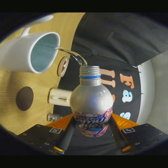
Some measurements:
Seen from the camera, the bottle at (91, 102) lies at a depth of 9.0 cm.
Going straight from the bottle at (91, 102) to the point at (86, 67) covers 5.1 cm.
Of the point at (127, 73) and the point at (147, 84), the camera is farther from the point at (147, 84).
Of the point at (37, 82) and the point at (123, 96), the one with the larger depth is the point at (123, 96).
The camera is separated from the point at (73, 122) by 12.2 cm.
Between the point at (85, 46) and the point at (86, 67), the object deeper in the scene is the point at (85, 46).
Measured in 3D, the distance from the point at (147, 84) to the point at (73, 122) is 202.3 cm.
